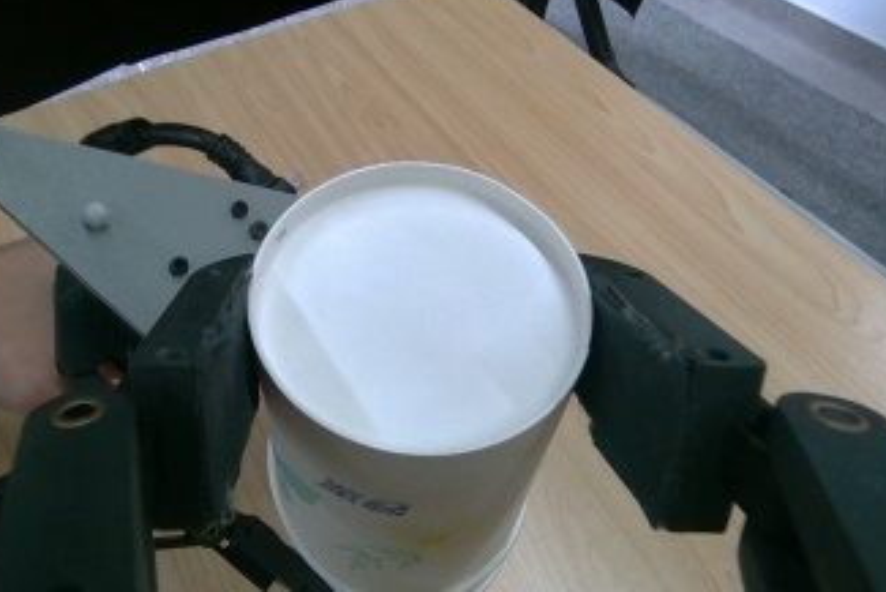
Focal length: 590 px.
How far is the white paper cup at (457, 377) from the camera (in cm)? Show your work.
Physical size ≈ 4.1 cm
Edge pixels: (263, 377), (576, 377)
Size in the image = 576 - 263 = 313 px
Depth = focal length · physical size / size in the image = 590 · 4.1 / 313 = 7.7 cm
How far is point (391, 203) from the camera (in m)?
0.095
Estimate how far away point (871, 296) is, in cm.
36.3
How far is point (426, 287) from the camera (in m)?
0.086
